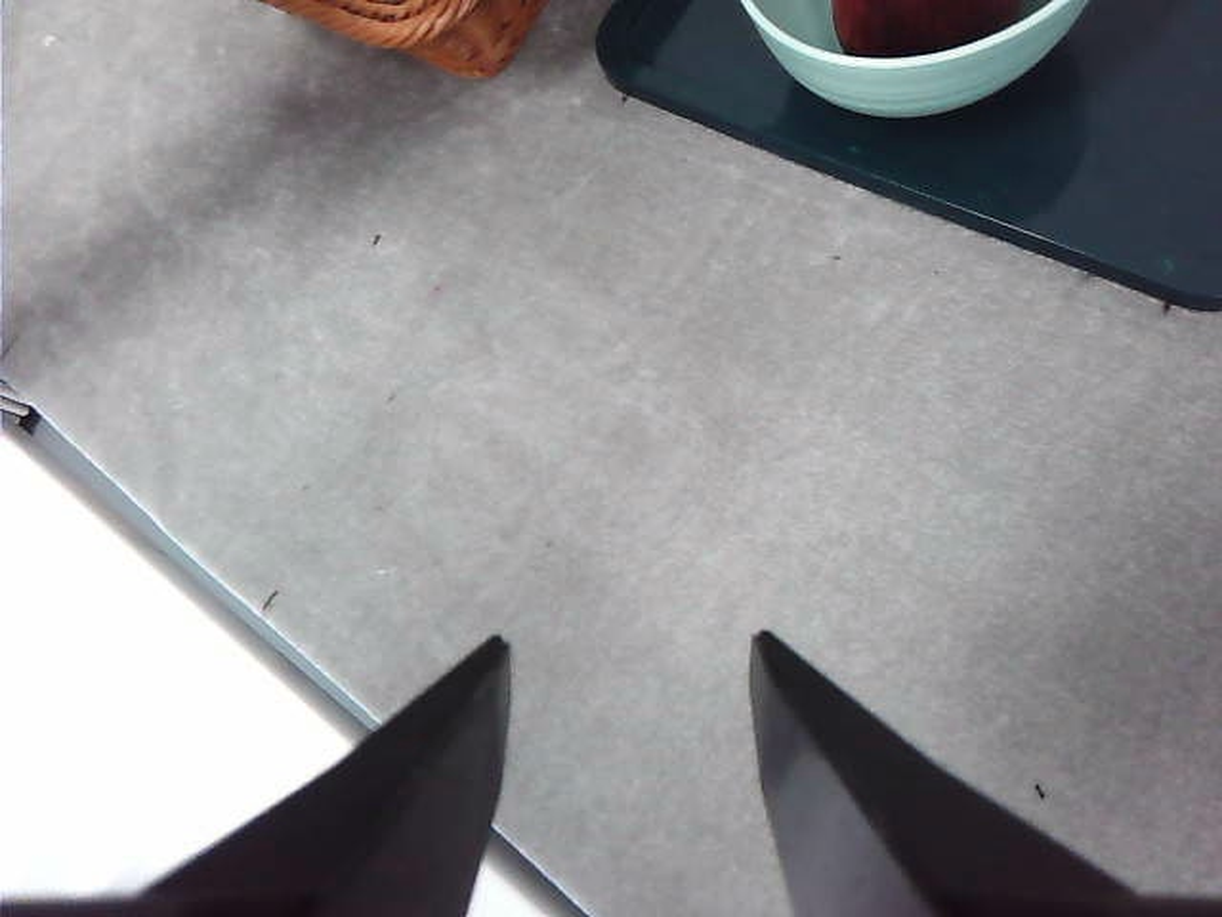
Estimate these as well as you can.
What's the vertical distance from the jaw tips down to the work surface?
15.7 centimetres
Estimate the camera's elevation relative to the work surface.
27.8 centimetres
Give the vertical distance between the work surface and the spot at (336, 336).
0.0 centimetres
